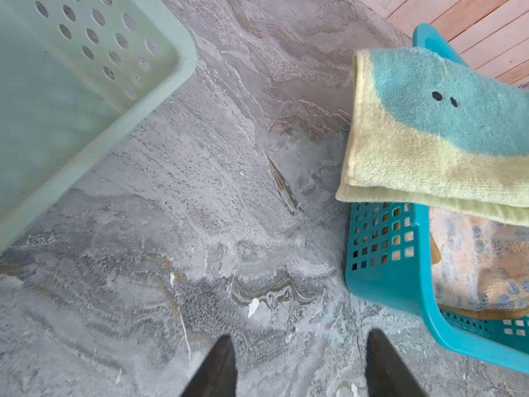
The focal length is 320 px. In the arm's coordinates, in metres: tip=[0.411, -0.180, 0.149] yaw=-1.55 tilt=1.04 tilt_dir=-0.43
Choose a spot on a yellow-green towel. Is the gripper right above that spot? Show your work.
Yellow-green towel: pixel (471, 148)
Where the gripper would land: (160, 337)
Offset right in the image ≈ 0.165 m
Offset up in the image ≈ 0.116 m
Image right, in the arm's axes = (cos(yaw), sin(yaw)) = (cos(-1.55), sin(-1.55)) = (0.021, -1.000)
Image up, in the arm's axes = (-sin(yaw), cos(yaw)) = (1.000, 0.021)
Move = offset right * image right + offset up * image up = 0.165 * (0.021, -1.000) + 0.116 * (1.000, 0.021) = (0.119, -0.163) m
Target = tip + move = (0.411, -0.180) + (0.119, -0.163) = (0.530, -0.343) m
Distance to move = sqrt(0.119^2 + (-0.163)^2) = 0.202 m
Lined up (within 0.02 m)? 0.202 >= 0.02, so no
